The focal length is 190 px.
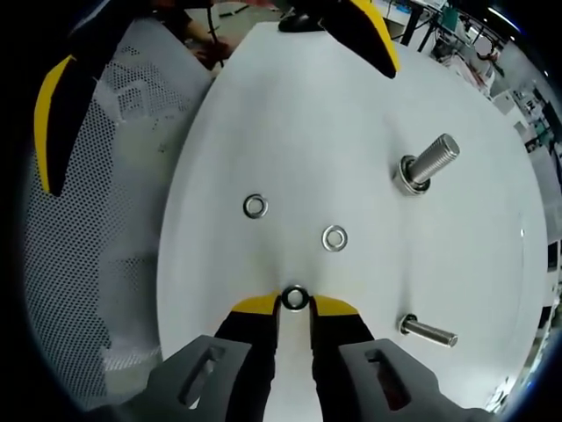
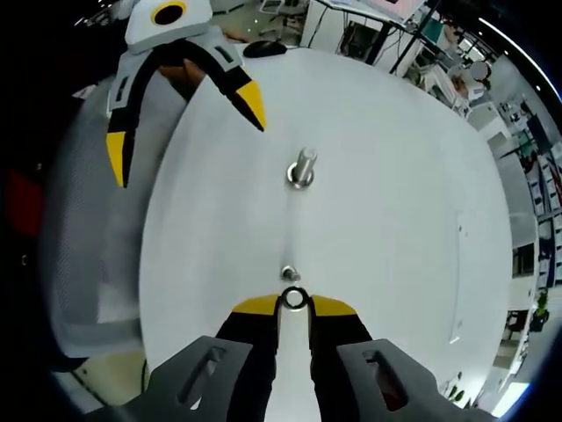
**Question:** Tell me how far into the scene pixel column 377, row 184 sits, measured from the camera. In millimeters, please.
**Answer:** 269 mm.

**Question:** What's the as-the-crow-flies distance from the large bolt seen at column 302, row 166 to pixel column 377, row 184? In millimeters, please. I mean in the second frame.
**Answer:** 140 mm.

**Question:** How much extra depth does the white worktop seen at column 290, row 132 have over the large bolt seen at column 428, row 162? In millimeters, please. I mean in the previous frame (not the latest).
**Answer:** 53 mm.

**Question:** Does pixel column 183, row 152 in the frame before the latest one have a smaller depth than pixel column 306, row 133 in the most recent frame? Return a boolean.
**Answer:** True

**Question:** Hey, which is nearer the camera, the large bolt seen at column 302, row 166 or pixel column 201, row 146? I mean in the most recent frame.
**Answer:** The large bolt seen at column 302, row 166.

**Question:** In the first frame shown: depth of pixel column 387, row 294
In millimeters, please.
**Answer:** 120 mm.

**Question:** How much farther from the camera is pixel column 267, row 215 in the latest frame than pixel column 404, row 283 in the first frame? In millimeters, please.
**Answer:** 115 mm.

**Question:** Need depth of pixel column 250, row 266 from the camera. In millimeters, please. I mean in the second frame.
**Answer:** 218 mm.

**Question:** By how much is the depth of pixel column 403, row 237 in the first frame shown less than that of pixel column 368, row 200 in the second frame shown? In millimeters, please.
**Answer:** 128 mm.

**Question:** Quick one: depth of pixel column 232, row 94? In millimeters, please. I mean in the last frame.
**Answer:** 140 mm.

